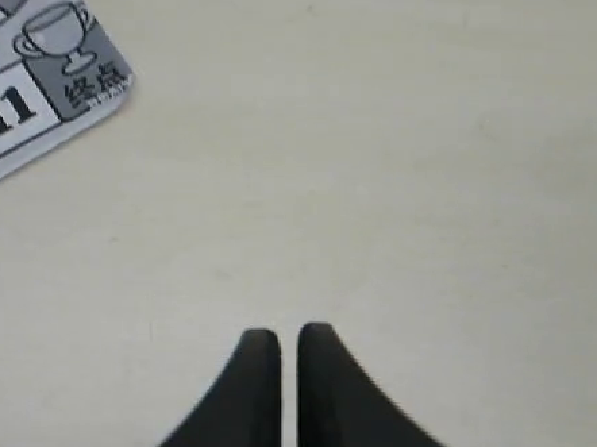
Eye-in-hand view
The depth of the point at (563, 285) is 14.8 in.
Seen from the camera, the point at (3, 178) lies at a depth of 13.9 in.
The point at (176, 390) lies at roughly 13.2 in from the camera.
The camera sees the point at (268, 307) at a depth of 13.8 in.
